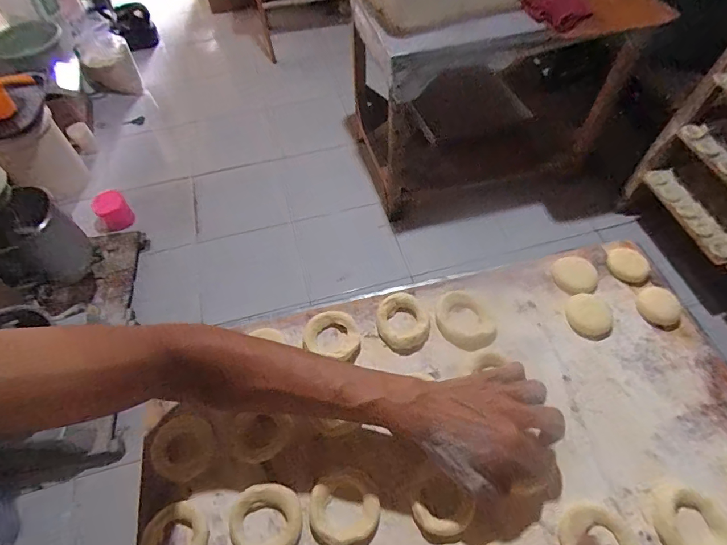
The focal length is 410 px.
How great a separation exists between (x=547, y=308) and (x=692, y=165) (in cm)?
141.9

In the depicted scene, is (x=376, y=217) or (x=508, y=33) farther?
(x=376, y=217)

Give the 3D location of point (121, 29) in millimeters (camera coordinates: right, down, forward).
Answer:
(-1154, -1159, 1952)

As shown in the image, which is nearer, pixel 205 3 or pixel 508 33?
pixel 508 33

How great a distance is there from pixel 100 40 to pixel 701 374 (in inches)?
88.61

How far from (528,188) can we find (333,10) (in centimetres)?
134.5

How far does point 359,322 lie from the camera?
0.481 meters

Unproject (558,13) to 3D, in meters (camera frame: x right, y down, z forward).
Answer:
(0.527, -0.698, 1.103)

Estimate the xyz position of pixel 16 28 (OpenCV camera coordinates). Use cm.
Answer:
(-133.0, -93.5, 156.7)

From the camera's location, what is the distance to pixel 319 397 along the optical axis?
0.347 metres

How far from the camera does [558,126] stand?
157.6 cm

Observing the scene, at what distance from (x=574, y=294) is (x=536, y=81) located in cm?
122.1

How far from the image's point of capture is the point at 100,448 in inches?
47.14

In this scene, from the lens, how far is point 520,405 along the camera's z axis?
0.359m

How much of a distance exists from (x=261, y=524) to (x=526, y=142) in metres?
1.612

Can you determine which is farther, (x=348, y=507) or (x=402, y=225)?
(x=402, y=225)

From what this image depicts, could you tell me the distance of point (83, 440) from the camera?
116.6 cm

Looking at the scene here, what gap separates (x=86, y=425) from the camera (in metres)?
1.162

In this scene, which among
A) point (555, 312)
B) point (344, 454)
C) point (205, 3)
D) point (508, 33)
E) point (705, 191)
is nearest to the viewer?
point (344, 454)

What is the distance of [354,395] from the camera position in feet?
1.153

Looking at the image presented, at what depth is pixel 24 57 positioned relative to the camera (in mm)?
1634

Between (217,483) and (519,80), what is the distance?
59.08 inches

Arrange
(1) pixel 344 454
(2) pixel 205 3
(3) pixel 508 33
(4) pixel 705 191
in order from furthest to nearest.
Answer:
(2) pixel 205 3
(4) pixel 705 191
(3) pixel 508 33
(1) pixel 344 454
